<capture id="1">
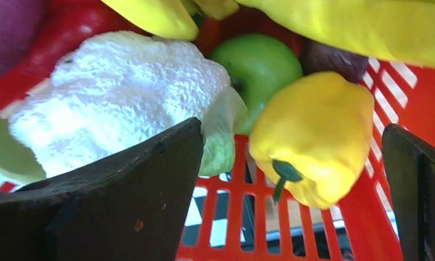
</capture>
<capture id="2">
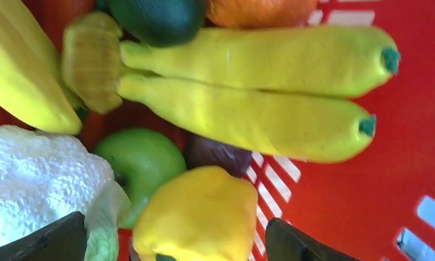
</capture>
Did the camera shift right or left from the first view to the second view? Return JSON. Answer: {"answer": "right"}
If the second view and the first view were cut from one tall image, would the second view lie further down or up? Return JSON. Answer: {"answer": "up"}
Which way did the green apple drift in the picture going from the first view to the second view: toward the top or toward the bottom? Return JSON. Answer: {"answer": "toward the bottom"}
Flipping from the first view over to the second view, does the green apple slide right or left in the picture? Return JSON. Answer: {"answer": "left"}
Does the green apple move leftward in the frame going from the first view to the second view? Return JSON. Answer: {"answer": "yes"}
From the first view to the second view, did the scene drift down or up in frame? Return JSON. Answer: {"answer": "down"}
